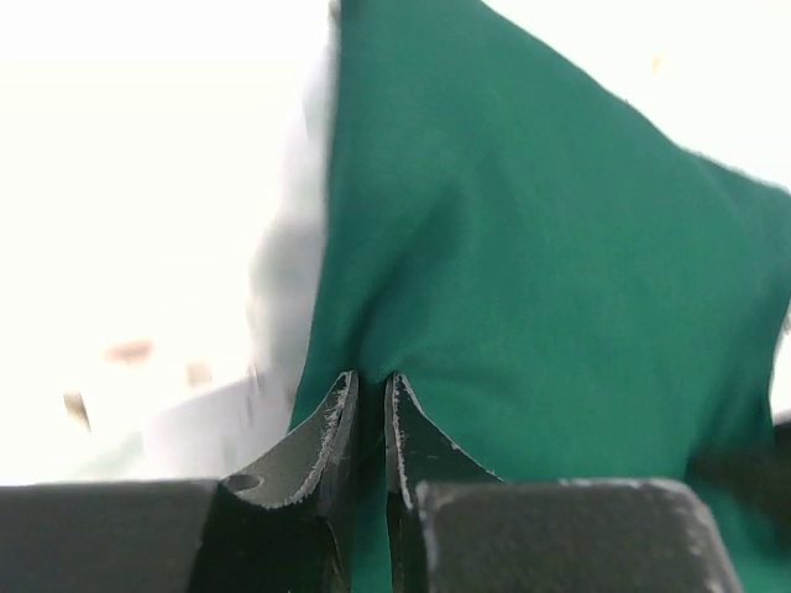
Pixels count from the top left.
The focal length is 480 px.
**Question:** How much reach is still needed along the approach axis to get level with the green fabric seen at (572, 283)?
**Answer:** Approx. 2.7 inches.

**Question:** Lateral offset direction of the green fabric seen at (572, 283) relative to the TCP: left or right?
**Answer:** Right, as far as I can tell.

